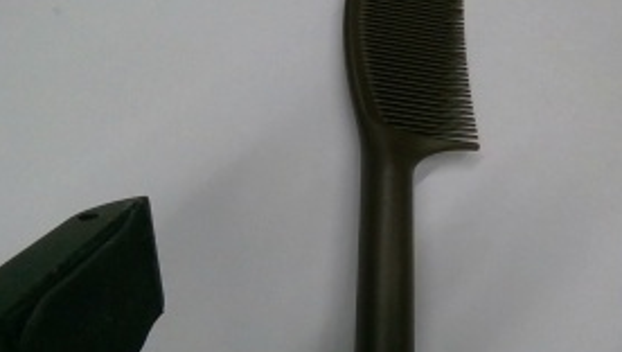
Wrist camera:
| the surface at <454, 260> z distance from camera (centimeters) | 17.1 |
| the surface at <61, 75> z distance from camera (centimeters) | 19.9 |
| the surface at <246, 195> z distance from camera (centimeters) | 18.1 |
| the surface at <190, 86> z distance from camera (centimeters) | 19.8 |
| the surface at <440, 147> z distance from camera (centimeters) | 18.0 |
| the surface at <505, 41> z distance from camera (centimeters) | 20.9 |
